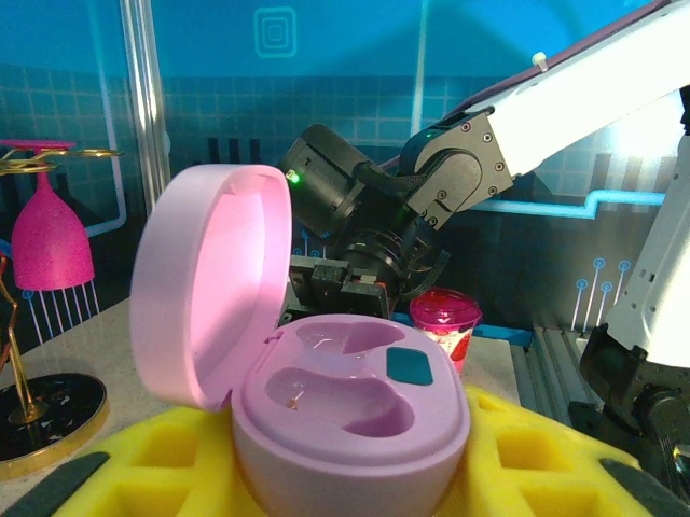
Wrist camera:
the surface at (286, 303) z distance from camera	265 millimeters.
the surface at (157, 404) depth estimate	516 millimeters.
closest between the surface at (521, 239) and the surface at (688, 318)	The surface at (688, 318).
the surface at (389, 72) camera depth	667 millimeters.
est. distance the surface at (521, 239) to the surface at (389, 72)	343 millimeters.
measured depth of the surface at (491, 397)	81 millimeters.
d(the surface at (491, 397), the surface at (157, 404))	529 millimeters.
direct distance the surface at (81, 36)–the surface at (688, 318)	866 millimeters.
